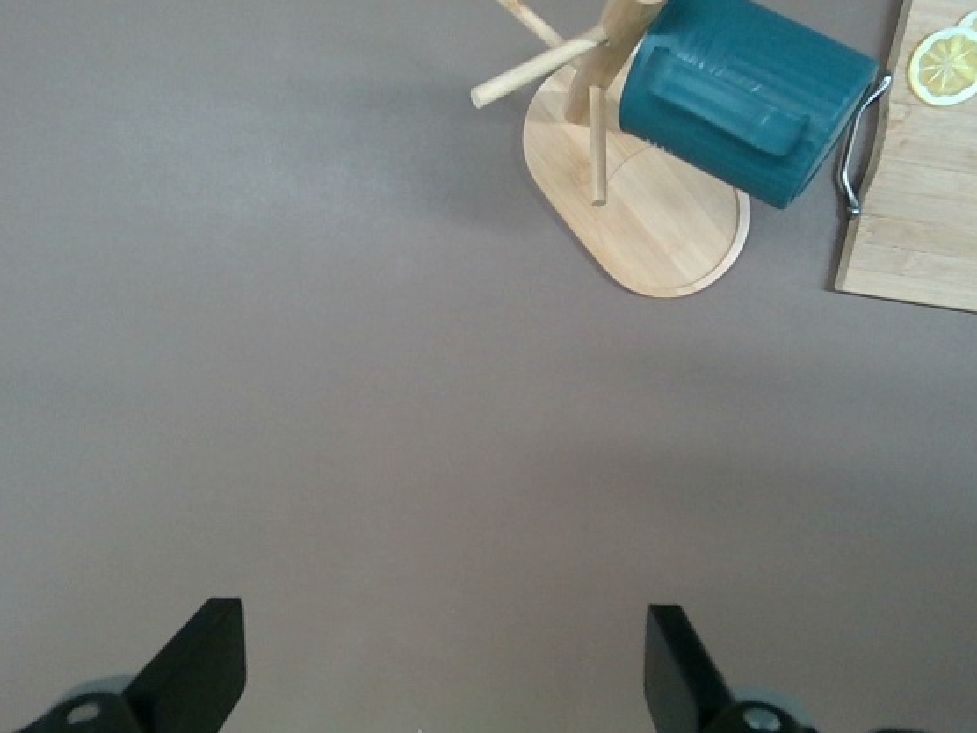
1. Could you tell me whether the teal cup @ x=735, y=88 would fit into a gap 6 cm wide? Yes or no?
no
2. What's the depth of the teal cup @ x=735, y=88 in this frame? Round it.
0.30 m
